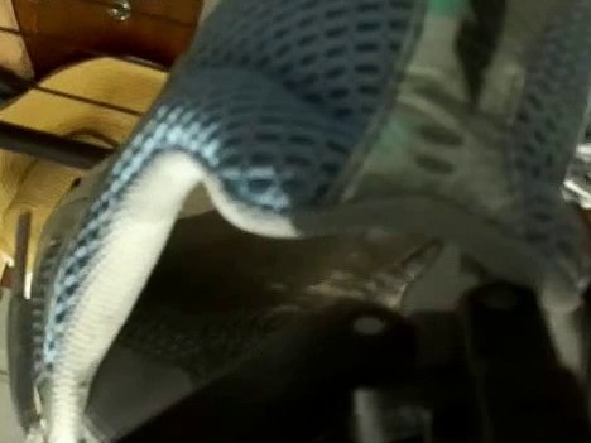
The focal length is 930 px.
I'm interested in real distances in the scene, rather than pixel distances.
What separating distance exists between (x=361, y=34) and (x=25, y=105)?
2.463 ft

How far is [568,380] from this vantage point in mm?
102

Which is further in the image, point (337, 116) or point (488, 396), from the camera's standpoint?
point (337, 116)

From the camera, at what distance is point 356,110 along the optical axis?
136mm

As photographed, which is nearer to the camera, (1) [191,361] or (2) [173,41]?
(1) [191,361]

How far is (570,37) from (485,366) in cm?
7.2

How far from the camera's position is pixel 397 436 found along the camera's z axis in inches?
4.84

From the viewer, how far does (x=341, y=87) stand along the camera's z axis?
5.43 inches

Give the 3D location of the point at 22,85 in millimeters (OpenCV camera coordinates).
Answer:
(-252, -127, 869)

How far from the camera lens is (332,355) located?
0.376ft

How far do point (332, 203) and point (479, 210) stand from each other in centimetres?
2.1

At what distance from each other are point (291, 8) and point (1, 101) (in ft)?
2.558

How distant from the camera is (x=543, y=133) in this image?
14.4cm

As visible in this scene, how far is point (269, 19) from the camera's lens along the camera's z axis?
149 millimetres

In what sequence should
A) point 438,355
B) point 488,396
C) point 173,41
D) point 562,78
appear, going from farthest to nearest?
point 173,41, point 562,78, point 438,355, point 488,396

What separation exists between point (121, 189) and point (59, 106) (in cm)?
72.2

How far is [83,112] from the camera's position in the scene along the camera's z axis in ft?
2.754

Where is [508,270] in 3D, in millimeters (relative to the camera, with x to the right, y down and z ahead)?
(31, 7, 135)

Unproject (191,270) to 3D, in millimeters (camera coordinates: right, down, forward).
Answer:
(-20, 9, 181)

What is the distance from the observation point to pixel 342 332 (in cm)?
11.9

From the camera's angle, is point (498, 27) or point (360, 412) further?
point (498, 27)

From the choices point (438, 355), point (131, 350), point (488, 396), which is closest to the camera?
point (488, 396)

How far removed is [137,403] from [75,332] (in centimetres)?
2.3
